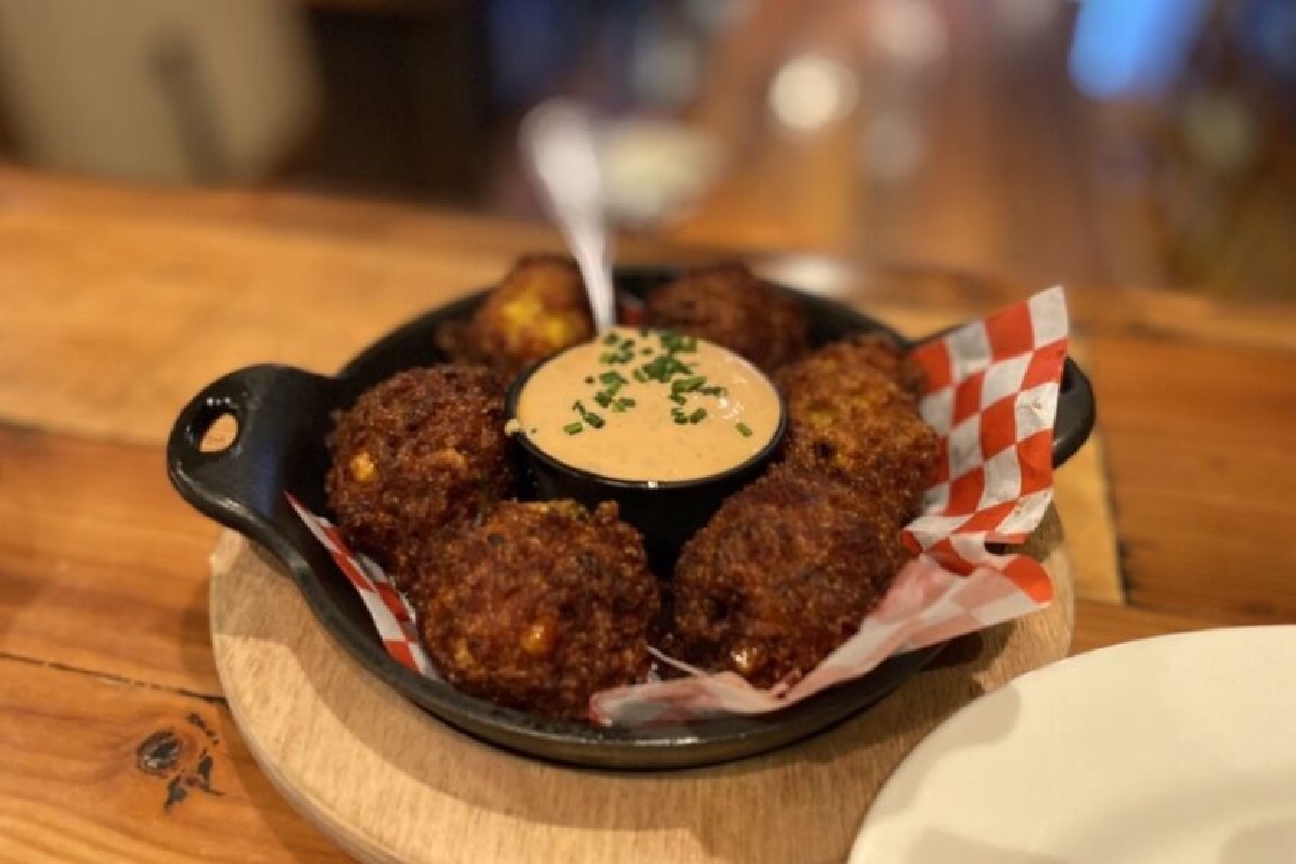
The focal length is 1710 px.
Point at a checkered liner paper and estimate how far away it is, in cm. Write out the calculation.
Pixel: (945, 540)
Opposite edges: (421, 673), (1049, 448)
Apparent span = √((1049 - 421)² + (673 - 448)²) = 667 px
Real span ≈ 15.6 cm
Distance from the camera = focal length × real span / apparent span = 1710 × 15.6 / 667 = 40.0 cm
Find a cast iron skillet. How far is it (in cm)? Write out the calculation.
Pixel: (304, 464)
Opposite edges: (167, 457), (930, 658)
Apparent span = √((930 - 167)² + (658 - 457)²) = 789 px
Real span ≈ 17.6 cm
Distance from the camera = focal length × real span / apparent span = 1710 × 17.6 / 789 = 38.1 cm
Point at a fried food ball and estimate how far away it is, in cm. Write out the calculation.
Pixel: (540, 605)
Opposite edges: (419, 622), (655, 591)
Apparent span = √((655 - 419)² + (622 - 591)²) = 238 px
Real span ≈ 5.1 cm
Distance from the camera = focal length × real span / apparent span = 1710 × 5.1 / 238 = 36.6 cm
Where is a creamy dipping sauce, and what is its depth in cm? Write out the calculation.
Pixel: (648, 408)
Opposite edges: (519, 402), (781, 411)
Apparent span = √((781 - 519)² + (411 - 402)²) = 262 px
Real span ≈ 6.4 cm
Distance from the camera = focal length × real span / apparent span = 1710 × 6.4 / 262 = 41.8 cm
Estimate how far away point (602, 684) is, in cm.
36.2
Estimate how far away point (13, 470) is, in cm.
46.9
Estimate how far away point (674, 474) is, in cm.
39.6
